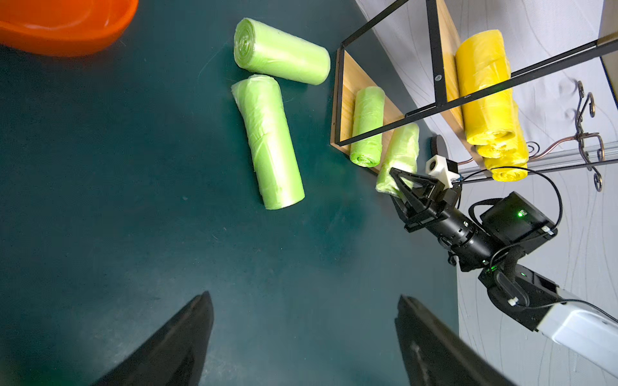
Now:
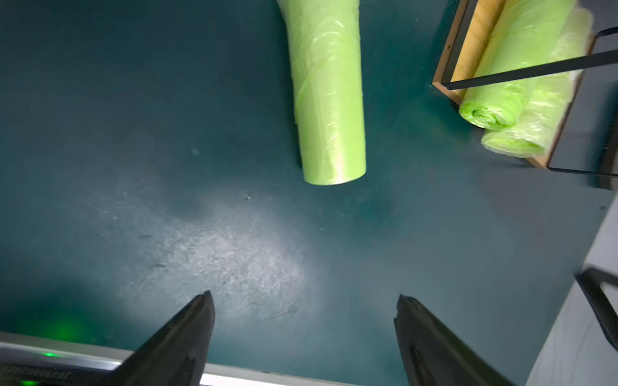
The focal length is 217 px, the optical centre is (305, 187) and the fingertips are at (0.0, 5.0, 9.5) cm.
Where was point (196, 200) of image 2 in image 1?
[187, 234]
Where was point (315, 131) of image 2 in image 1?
[270, 173]
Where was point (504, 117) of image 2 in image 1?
[373, 159]
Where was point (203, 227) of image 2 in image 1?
[193, 256]
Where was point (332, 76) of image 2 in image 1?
[276, 140]
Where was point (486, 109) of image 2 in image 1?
[363, 155]
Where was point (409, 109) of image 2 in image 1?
[321, 159]
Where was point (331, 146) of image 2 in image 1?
[281, 180]
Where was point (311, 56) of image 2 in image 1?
[263, 130]
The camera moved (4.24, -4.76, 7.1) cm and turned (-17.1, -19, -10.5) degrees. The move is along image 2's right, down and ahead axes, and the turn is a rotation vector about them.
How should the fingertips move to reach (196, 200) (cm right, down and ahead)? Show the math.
Same point in image 1: (187, 234)
Lens distortion: small
With the camera's turn undone = (187, 234) rotated by (17.1, 19, 10.5) degrees = (269, 153)
Shift in x = 269 - 196 = 73 px
Pixels from centre = 269 - 305 = -36 px
Depth = (focal length × move right - pixels from centre × move ahead) / shift = (217 × 4.24 - (-36) × 7.1) / 73 = (920.08 - (-255.6)) / 73 = 1175.68 / 73 = 16.1 cm
Right of the camera = (x - centre x) × depth / focal length = (196 - 305) × 16.1 / 217 = -8.1 cm
Down from the camera = (y - centre y) × depth / focal length = (200 - 187) × 16.1 / 217 = 1.0 cm
Offset = (right, down, depth) - fingertips = (-8.1, 1.0, 16.1) - (0.0, 5.0, 9.5) = (-8.1, -4.0, 6.6) cm
Between the fingers? no
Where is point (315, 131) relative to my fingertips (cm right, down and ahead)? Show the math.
Same point in image 1: (270, 173)
Lens distortion: small
With the camera's turn undone = (270, 173) rotated by (17.1, 19, 10.5) degrees = (353, 104)
Shift in x = 353 - 315 = 38 px
Pixels from centre = 353 - 305 = 48 px
Depth = (focal length × move right - pixels from centre × move ahead) / shift = (217 × 4.24 - 48 × 7.1) / 38 = (920.08 - 340.8) / 38 = 579.28 / 38 = 15.2 cm
Right of the camera ≈ 0.7 cm
Down from the camera ≈ -3.7 cm
Offset = (right, down, depth) - fingertips = (0.7, -3.7, 15.2) - (0.0, 5.0, 9.5) = (0.7, -8.7, 5.7) cm
Between the fingers? no
